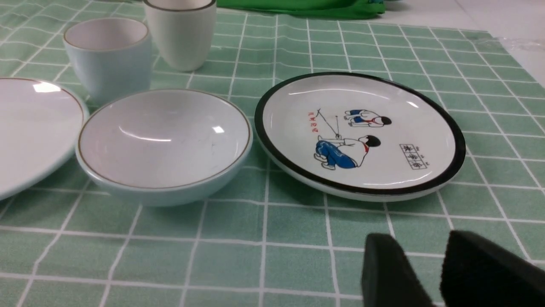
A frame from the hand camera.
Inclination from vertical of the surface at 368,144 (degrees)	90°
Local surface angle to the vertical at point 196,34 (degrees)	13°
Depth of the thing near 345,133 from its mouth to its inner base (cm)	1.7cm
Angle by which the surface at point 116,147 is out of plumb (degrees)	47°
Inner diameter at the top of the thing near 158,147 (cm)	12.6cm
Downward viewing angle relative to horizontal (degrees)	40°
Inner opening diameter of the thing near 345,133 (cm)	18.2cm
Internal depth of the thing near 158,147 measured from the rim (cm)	4.3cm
